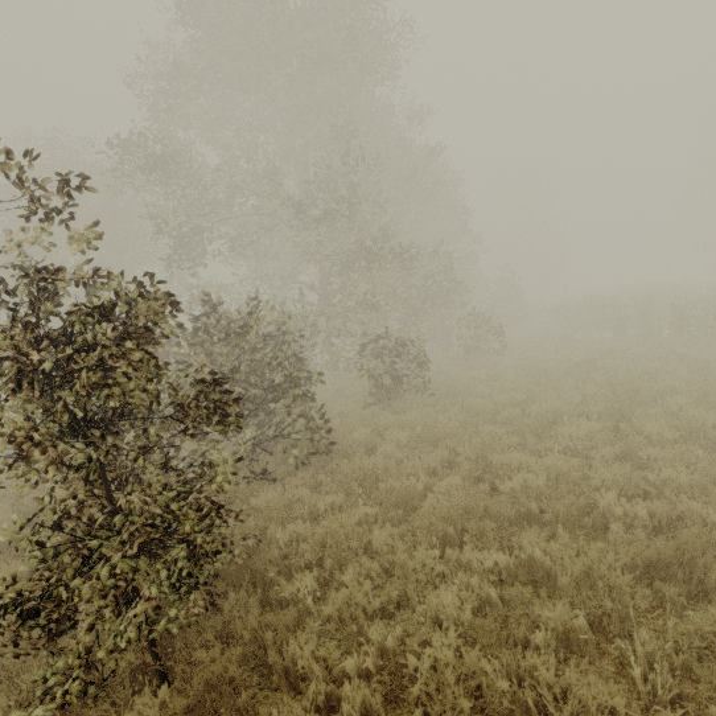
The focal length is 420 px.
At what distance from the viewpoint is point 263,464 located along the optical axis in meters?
8.93

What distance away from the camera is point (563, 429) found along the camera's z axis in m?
7.71

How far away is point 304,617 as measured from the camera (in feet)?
14.4

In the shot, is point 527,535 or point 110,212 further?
point 110,212

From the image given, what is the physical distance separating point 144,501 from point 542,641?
341cm

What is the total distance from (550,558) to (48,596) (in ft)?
15.3

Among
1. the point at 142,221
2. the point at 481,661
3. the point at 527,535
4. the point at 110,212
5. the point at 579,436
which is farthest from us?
the point at 142,221

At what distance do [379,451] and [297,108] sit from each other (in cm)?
1473

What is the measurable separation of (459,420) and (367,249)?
7.56m

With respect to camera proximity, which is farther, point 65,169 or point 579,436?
point 65,169

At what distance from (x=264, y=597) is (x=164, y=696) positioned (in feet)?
5.73

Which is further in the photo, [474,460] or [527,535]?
[474,460]

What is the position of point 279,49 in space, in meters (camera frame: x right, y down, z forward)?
(-2.78, -10.97, 15.82)

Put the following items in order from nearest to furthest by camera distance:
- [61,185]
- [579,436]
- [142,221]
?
1. [61,185]
2. [579,436]
3. [142,221]

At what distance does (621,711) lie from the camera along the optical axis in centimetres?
247

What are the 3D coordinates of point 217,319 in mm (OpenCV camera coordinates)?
(-2570, -686, 7889)

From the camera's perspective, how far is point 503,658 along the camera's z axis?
10.4ft

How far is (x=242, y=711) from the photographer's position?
3365mm

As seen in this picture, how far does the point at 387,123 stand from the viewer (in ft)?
69.5

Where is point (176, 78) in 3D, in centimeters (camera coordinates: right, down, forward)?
(-731, -1123, 1796)

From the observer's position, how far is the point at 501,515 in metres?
5.42
